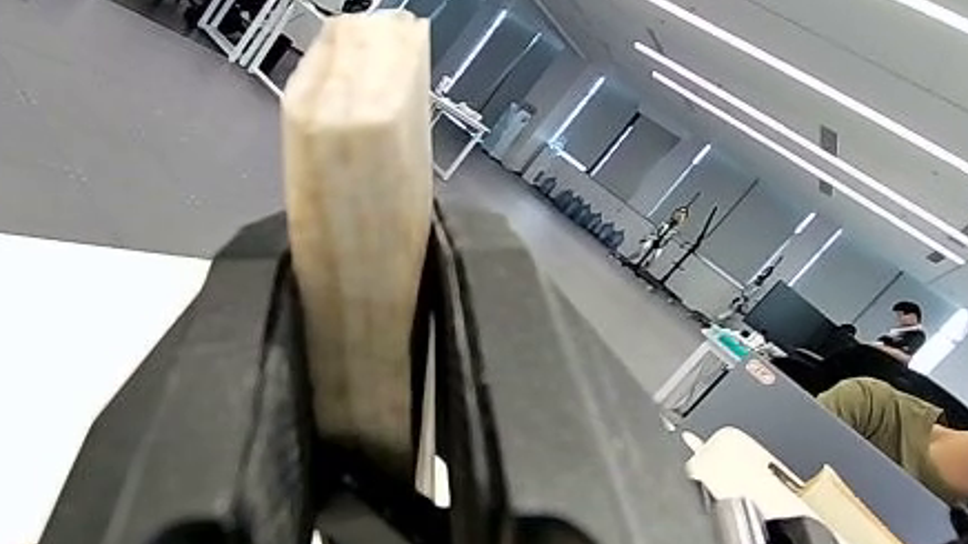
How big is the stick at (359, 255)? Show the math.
Actual size ≈ 5.2 cm
Opposite edges: (354, 17), (364, 452)
Apparent size = √((364 - 354)² + (452 - 17)²) = 435 px
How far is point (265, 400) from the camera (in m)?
0.062
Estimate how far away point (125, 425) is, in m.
0.060
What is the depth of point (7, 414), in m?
0.362
